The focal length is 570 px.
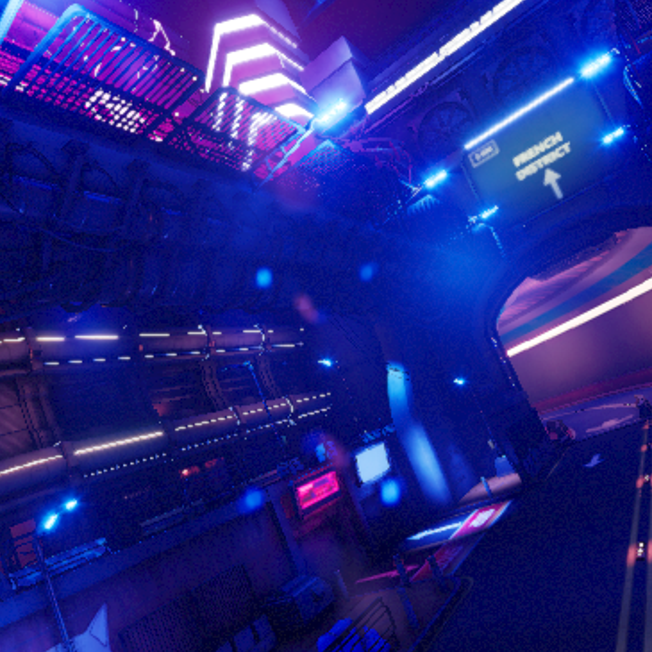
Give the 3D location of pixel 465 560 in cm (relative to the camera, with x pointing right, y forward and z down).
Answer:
(484, 1936, 817)

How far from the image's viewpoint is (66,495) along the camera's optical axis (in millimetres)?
20809

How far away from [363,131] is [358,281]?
1925cm

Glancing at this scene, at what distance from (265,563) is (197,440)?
8793mm

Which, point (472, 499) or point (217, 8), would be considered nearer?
point (472, 499)

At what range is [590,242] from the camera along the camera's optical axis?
121ft

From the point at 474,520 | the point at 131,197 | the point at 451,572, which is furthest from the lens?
the point at 474,520

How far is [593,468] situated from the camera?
1019 inches

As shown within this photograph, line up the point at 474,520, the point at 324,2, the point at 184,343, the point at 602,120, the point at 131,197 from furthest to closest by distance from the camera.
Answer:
the point at 324,2
the point at 602,120
the point at 184,343
the point at 474,520
the point at 131,197

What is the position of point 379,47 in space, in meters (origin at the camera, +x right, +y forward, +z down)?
(4.25, 47.72, -22.09)

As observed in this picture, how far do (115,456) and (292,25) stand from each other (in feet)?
129

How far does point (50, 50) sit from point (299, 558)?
28.6 m

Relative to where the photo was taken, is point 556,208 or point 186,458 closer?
point 186,458

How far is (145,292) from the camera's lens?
1436 centimetres

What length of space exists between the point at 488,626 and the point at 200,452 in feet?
58.1

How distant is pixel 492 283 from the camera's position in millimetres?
35685

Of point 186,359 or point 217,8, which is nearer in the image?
point 186,359

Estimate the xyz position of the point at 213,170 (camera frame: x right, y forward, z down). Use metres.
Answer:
(-2.77, 14.30, -3.75)

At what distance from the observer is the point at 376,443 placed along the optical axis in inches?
1111

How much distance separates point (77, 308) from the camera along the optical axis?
13.3 metres

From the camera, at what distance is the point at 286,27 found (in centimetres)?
4676

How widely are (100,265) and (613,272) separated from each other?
4846 centimetres

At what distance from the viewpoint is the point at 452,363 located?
3554 centimetres
